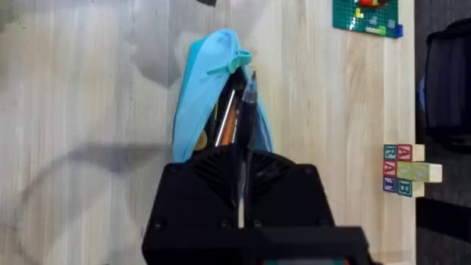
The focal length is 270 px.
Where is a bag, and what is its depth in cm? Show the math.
Location: (447, 91)
Edge pixels: (445, 29), (445, 143)
Span in the image = 143 − 29 = 114 px
Physical span ≈ 51.3 cm
Depth = focal length × physical span ÷ span in the image = 270 × 51.3 ÷ 114 = 121.5 cm
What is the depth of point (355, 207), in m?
0.495
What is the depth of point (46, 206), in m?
0.325
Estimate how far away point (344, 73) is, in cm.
49.5
